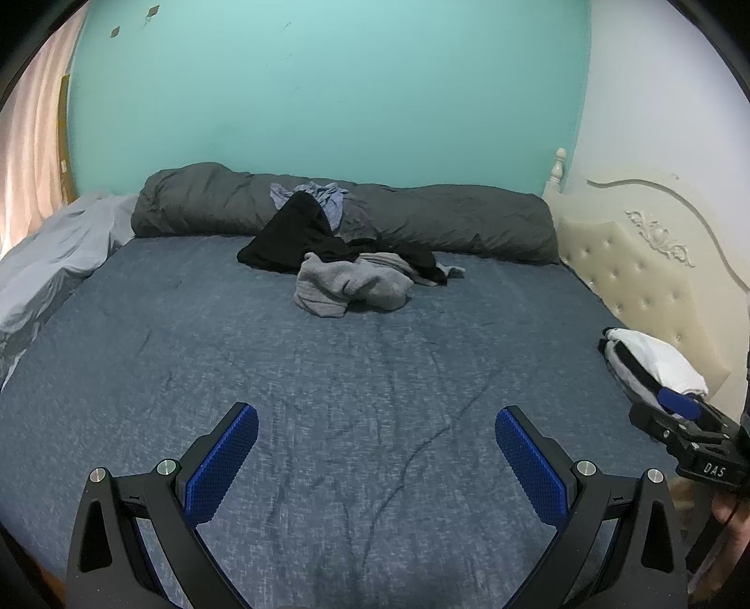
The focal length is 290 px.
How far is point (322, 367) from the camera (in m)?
0.561
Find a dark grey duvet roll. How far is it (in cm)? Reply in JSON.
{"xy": [204, 197], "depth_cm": 84.8}
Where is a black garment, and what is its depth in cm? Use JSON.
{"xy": [298, 229], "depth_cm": 85.9}
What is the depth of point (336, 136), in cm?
105.9
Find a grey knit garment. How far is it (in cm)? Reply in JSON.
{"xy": [326, 286], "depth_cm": 66.9}
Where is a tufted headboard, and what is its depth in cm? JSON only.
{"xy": [608, 223], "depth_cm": 86.7}
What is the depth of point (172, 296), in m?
0.646
